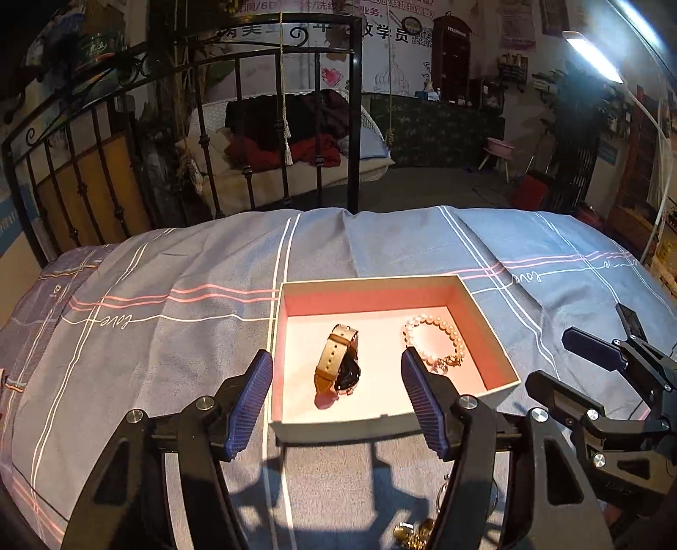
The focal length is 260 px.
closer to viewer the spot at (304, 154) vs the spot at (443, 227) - the spot at (443, 227)
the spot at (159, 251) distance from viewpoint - 15 inches
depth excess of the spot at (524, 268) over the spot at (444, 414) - 11 inches
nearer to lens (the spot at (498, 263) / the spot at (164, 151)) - the spot at (498, 263)
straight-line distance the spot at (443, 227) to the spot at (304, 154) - 41 inches
